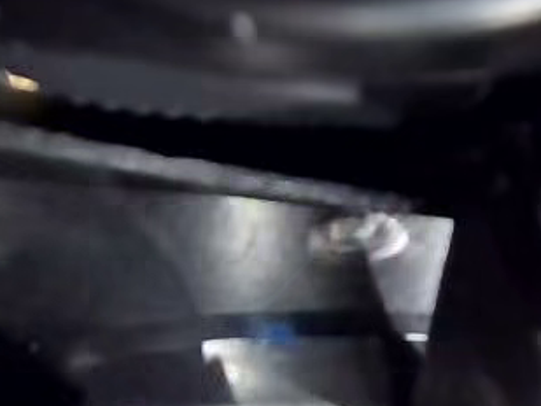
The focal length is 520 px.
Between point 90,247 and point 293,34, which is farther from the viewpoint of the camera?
point 90,247

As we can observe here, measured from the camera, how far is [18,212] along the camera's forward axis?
0.329ft

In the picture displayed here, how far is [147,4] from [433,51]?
2.5cm

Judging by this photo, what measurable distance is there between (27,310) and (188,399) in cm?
3.6

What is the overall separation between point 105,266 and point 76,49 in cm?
5.6

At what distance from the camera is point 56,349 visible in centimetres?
10.9

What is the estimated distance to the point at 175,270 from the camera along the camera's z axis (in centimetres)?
9.9

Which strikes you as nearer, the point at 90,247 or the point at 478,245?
the point at 478,245

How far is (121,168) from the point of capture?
68 millimetres

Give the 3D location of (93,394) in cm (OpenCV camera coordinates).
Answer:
(-3.6, 4.0, 11.0)

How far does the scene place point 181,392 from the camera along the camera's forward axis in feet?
0.366

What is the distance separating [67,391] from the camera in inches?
4.30

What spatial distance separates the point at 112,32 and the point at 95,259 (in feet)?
0.193

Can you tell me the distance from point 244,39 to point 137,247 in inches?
2.29

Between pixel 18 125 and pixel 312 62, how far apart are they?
0.038 m

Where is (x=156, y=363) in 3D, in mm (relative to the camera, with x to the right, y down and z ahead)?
(-24, 33, 110)

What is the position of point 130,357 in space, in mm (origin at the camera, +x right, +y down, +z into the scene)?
(-29, 32, 109)

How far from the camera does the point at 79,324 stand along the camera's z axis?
0.106 m

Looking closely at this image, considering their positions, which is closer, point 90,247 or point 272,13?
point 272,13

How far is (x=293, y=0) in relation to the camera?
4.6 centimetres

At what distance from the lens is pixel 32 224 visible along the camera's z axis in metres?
0.099
